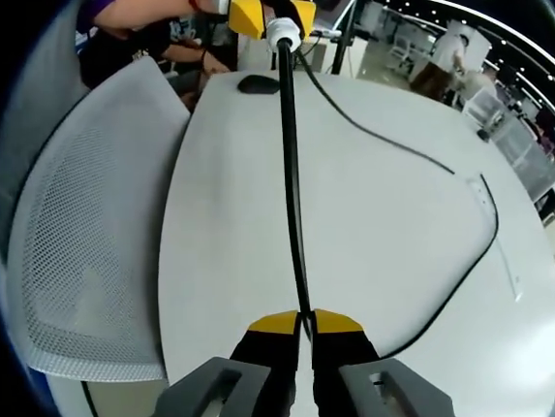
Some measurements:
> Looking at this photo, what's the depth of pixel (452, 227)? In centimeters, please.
Approximately 24.4 cm.
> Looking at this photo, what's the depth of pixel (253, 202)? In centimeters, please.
Approximately 25.1 cm.
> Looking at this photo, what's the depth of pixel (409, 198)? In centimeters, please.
Approximately 27.0 cm.
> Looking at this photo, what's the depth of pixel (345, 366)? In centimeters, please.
Approximately 5.4 cm.
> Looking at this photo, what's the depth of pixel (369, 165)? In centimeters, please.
Approximately 30.1 cm.
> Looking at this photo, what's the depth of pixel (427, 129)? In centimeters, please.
Approximately 41.1 cm.
